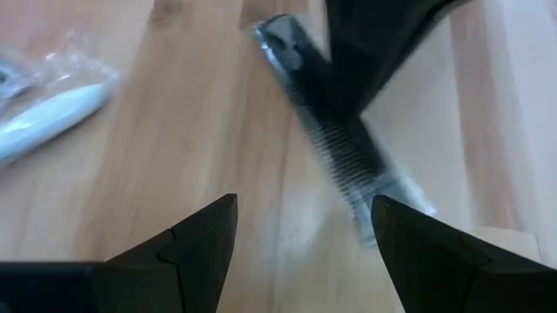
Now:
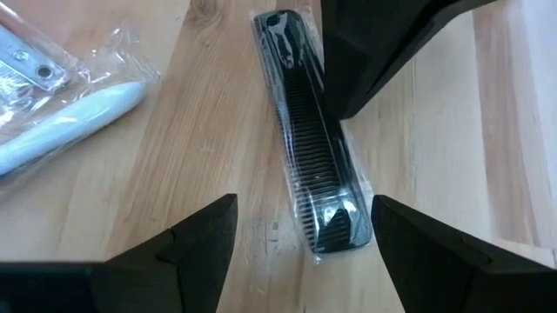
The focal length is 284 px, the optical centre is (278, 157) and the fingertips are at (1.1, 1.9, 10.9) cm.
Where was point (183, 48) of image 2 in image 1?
[147, 48]
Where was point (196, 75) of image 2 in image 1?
[161, 74]
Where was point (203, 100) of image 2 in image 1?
[170, 100]
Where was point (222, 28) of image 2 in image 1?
[188, 27]
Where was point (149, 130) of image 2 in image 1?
[113, 133]
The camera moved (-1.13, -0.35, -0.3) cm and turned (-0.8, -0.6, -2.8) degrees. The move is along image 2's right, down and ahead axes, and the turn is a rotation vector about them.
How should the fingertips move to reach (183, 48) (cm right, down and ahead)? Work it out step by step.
In image 1: (147, 48)
Lens distortion: small
Corrected for the turn = (147, 48) rotated by (0.8, 0.6, 2.8) degrees = (155, 38)
Shift in x = 155 - 183 = -28 px
Pixels from centre = 155 - 278 = -123 px
Depth = (focal length * move right - pixels from centre * move ahead) / shift = (284 * (-1.13) - (-123) * (-0.3)) / (-28) = (-320.92 - 36.9) / (-28) = -357.82 / (-28) = 12.8 cm
Right of the camera = (x - centre x) * depth / focal length = (183 - 278) * 12.8 / 284 = -4.3 cm
Down from the camera = (y - centre y) * depth / focal length = (48 - 157) * 12.8 / 284 = -4.9 cm
From the fingertips = (right, down, depth) - fingertips = (-4.3, -4.9, 12.8) - (1.1, 1.9, 10.9) = (-5.4, -6.8, 1.9) cm
Would the fingertips close on that exact spot? no
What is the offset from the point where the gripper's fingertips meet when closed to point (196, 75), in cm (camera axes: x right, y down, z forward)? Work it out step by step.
In image 1: (161, 74)
Lens distortion: small
Corrected for the turn = (161, 74) rotated by (0.8, 0.6, 2.8) degrees = (168, 64)
Shift in x = 168 - 196 = -28 px
Pixels from centre = 168 - 278 = -110 px
Depth = (focal length * move right - pixels from centre * move ahead) / shift = (284 * (-1.13) - (-110) * (-0.3)) / (-28) = (-320.92 - 33) / (-28) = -353.92 / (-28) = 12.6 cm
Right of the camera = (x - centre x) * depth / focal length = (196 - 278) * 12.6 / 284 = -3.6 cm
Down from the camera = (y - centre y) * depth / focal length = (75 - 157) * 12.6 / 284 = -3.6 cm
From the fingertips = (right, down, depth) - fingertips = (-3.6, -3.6, 12.6) - (1.1, 1.9, 10.9) = (-4.7, -5.5, 1.7) cm
Would the fingertips close on that exact spot? no
